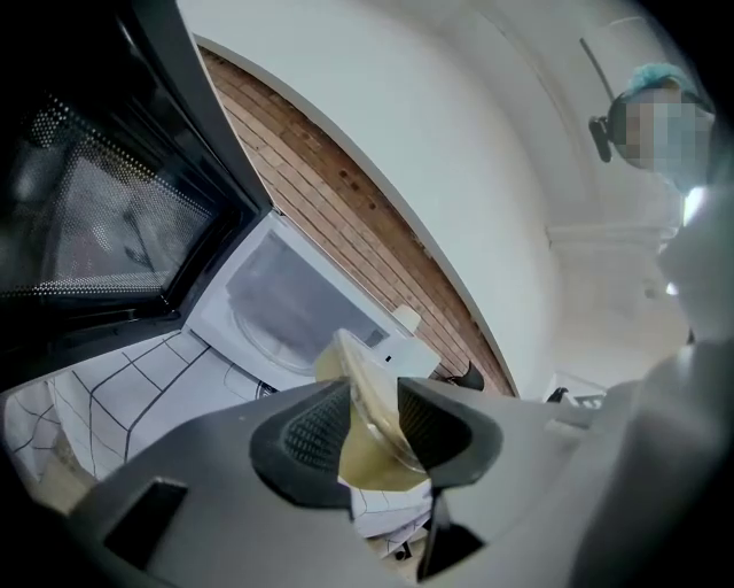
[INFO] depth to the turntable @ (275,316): 13.8 inches
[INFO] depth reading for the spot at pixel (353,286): 11.2 inches
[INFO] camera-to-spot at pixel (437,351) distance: 39.8 inches
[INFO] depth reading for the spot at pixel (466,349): 44.0 inches
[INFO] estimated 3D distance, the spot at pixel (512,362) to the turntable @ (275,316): 72.3 inches
